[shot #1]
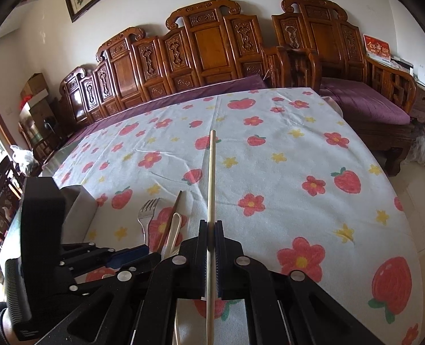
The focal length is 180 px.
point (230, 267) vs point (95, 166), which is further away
point (95, 166)

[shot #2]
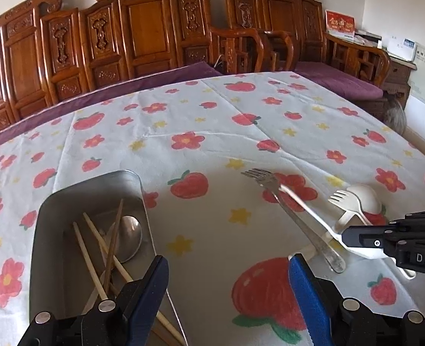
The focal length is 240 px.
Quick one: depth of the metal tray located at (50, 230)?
209 millimeters

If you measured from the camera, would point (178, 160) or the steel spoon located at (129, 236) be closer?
the steel spoon located at (129, 236)

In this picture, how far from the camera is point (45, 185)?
319 millimeters

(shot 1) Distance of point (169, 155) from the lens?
350 millimeters

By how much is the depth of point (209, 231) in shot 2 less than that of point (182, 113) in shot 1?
263 millimeters

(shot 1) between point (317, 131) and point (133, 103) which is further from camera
point (133, 103)

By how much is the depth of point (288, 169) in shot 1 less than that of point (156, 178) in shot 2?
62 millimeters

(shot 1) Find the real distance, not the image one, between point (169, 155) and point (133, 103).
1180 millimeters

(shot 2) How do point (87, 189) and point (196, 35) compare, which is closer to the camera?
point (87, 189)

